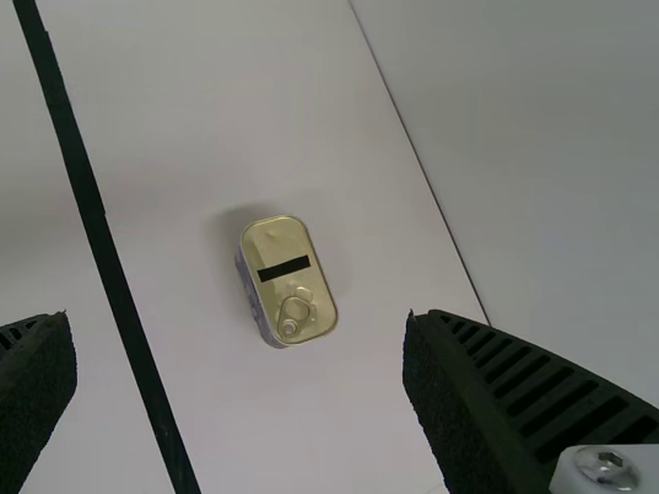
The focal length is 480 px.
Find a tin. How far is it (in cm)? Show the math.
Location: (289, 294)
Endpoints: (261, 220), (305, 341)
Apparent size = √((305 - 261)² + (341 - 220)²) = 129 px
Actual size ≈ 9.9 cm
Distance from the camera = focal length × actual size / apparent size = 480 × 9.9 / 129 = 36.8 cm
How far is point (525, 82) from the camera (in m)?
0.357
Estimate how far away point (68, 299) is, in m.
0.376
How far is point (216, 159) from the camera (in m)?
0.430
